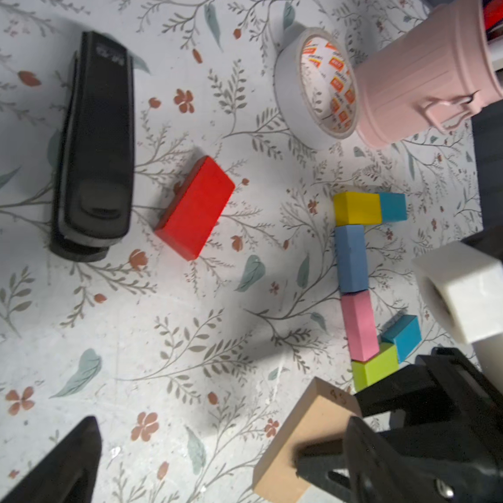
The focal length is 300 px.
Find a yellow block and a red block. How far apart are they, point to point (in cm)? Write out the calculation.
Yellow block: pixel (355, 208), depth ~ 28.9 cm
Red block: pixel (191, 217), depth ~ 18.5 cm
Gap in the image plane ~ 15.2 cm
Depth gap = 28.9 - 18.5 = 10.4 cm
Straight-line distance = sqrt(gap in the image plane**2 + depth gap**2) = sqrt(15.2**2 + 10.4**2) = 18.4 cm
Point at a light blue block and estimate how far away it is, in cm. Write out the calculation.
Location: (349, 236)
Opposite edges: (349, 224), (353, 292)
Size in pixels = sqrt((353 - 349)**2 + (292 - 224)**2) = 68 px
Real size ~ 6.1 cm
Depth = focal length * real size / size in pixels = 300 * 6.1 / 68 = 26.9 cm
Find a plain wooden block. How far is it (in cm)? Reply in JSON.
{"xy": [317, 421], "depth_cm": 14.9}
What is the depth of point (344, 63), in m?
0.28
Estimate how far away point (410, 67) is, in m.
0.27
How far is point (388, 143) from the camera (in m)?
0.33
